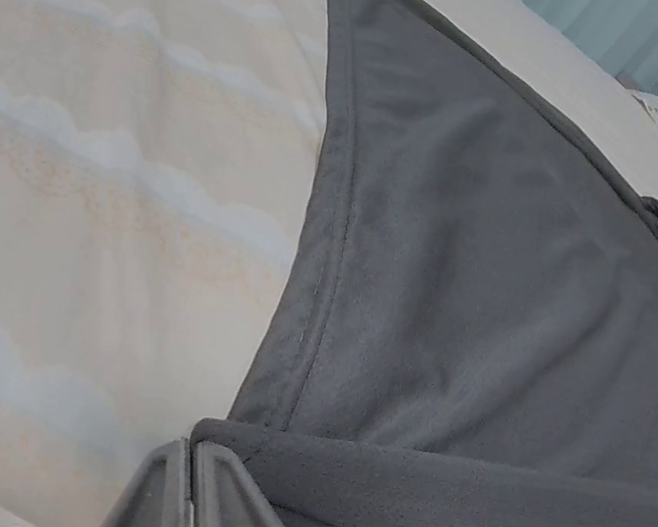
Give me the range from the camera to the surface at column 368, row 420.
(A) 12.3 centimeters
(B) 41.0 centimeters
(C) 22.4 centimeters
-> A
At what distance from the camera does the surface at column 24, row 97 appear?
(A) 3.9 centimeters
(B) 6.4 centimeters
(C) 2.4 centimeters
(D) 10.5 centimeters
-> D
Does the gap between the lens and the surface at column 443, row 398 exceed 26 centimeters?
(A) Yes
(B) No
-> B
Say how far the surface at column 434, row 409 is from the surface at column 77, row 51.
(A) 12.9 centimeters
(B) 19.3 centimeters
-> B
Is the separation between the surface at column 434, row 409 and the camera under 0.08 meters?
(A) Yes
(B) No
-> B
